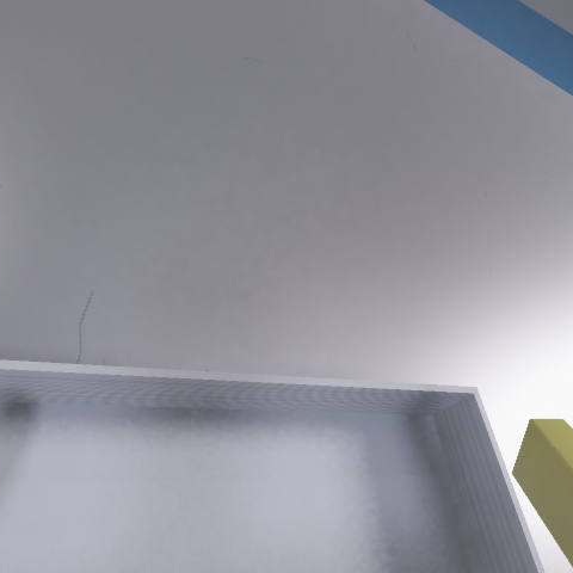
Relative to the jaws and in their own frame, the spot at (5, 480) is 2.3 inches to the left, 1.0 inches down and 0.6 inches forward.
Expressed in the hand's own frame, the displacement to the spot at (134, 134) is 2.0 inches to the left, 1.6 inches up and 5.6 inches forward.
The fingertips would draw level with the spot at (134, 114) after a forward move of 6.0 inches.
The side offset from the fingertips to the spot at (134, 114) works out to 2.1 inches to the left.
